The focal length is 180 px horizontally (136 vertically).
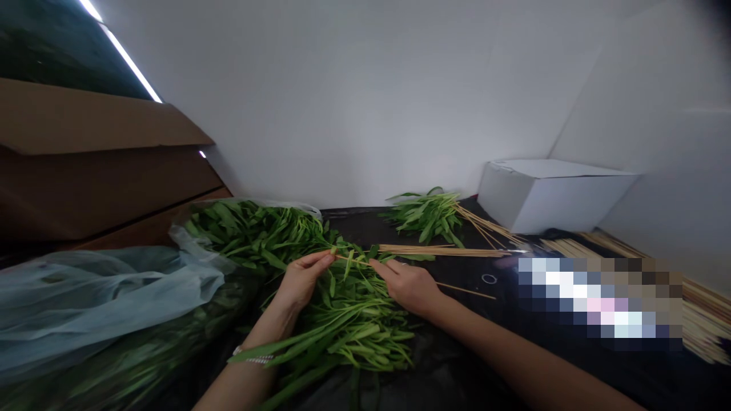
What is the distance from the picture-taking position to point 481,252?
1.415 ft

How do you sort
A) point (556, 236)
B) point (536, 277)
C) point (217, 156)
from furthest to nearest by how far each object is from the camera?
point (217, 156) → point (556, 236) → point (536, 277)

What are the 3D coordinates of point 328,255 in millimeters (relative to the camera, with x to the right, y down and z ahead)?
(-78, 114, 322)

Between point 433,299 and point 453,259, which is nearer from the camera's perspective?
point 433,299

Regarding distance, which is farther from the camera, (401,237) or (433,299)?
(401,237)

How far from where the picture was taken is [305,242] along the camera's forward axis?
0.52m

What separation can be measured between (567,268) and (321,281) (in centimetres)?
45.6

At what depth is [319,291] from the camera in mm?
331

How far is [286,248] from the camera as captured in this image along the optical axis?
19.04 inches

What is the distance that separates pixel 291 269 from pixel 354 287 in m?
0.13

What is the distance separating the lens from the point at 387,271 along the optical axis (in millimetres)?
288

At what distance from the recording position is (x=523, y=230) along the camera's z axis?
1.589 ft

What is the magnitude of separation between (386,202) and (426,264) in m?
0.38

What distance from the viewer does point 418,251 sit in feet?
1.48

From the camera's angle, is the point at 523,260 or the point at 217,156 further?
the point at 217,156

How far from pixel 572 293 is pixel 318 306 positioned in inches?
17.73

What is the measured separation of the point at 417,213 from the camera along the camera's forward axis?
0.59 meters

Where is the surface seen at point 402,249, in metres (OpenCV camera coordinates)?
(0.082, 0.145, 0.469)

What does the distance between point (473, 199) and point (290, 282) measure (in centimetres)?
70.1

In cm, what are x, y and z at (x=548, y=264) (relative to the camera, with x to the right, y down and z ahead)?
(34.4, 14.6, 34.6)

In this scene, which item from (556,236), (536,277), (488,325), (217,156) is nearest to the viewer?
(488,325)

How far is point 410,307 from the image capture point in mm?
263

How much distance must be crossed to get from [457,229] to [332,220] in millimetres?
436
